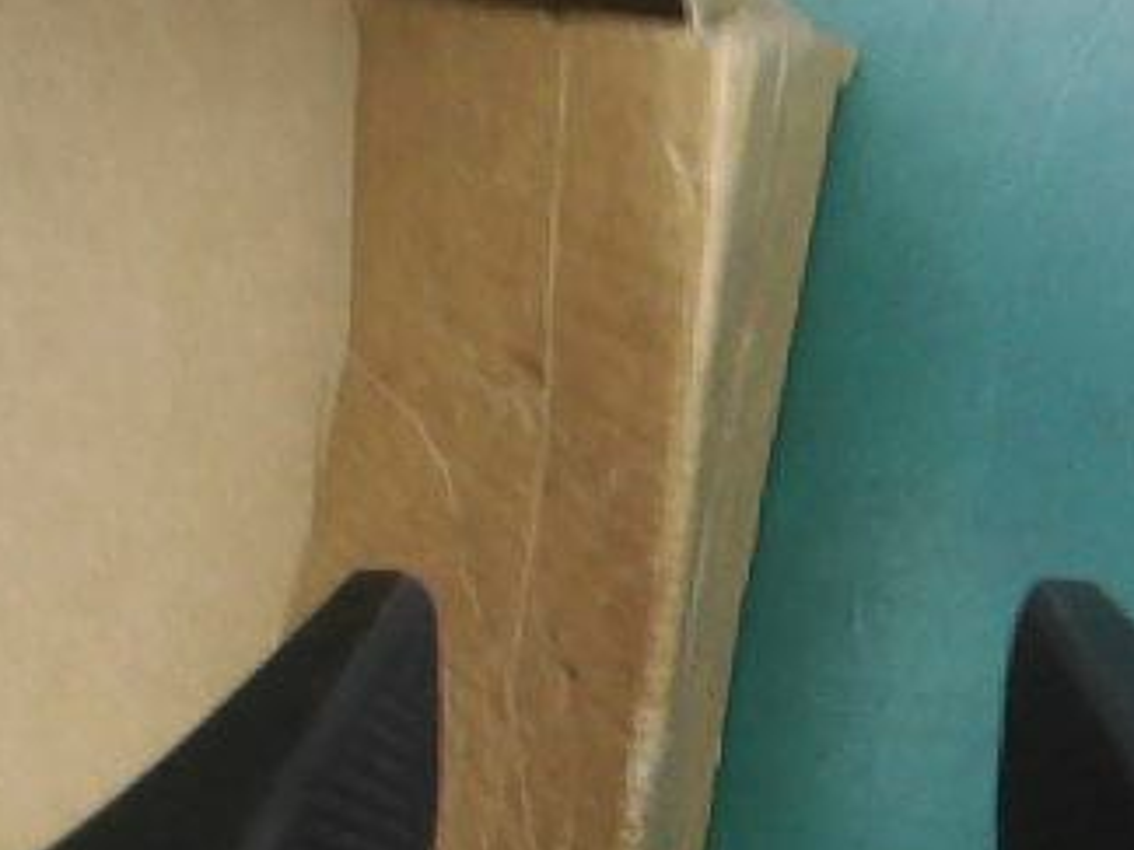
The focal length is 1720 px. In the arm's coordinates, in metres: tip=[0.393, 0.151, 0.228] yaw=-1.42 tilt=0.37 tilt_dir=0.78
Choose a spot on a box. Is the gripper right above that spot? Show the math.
Box: at (138, 225)
Going straight down, the gripper lands at: (922, 396)
Gap right in the image ≈ -0.131 m
Gap up in the image ≈ 0.022 m
Image right, in the arm's axes = (cos(yaw), sin(yaw)) = (cos(-1.42), sin(-1.42)) = (0.150, -0.989)
Image up, in the arm's axes = (-sin(yaw), cos(yaw)) = (0.989, 0.150)
Move = gap right * image right + gap up * image up = -0.131 * (0.150, -0.989) + 0.022 * (0.989, 0.150) = (0.002, 0.133) m
Goal = tip + move = (0.393, 0.151) + (0.002, 0.133) = (0.395, 0.284) m
Length of the move = sqrt(0.002^2 + 0.133^2) = 0.133 m
Lined up (within 0.02 m)? 0.133 >= 0.02, so no
